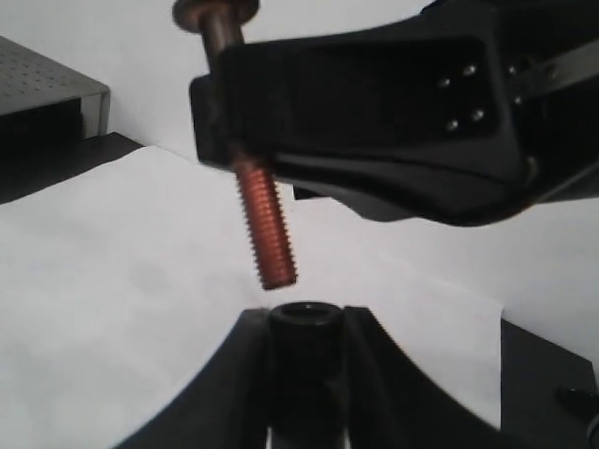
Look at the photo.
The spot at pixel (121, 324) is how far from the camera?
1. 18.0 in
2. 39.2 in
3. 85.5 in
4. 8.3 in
1.
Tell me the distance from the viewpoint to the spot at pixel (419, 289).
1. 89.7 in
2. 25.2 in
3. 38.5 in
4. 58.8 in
2.
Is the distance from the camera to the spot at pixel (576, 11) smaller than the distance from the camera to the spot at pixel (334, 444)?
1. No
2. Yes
1.
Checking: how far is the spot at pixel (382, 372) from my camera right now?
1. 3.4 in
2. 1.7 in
1.
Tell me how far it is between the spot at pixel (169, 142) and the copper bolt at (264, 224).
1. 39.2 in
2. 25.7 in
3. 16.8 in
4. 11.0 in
2.
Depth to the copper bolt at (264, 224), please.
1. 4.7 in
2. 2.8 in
1.
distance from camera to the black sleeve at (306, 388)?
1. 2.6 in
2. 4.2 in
2.
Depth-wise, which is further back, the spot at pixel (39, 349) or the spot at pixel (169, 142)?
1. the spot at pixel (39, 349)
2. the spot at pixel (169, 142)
2.
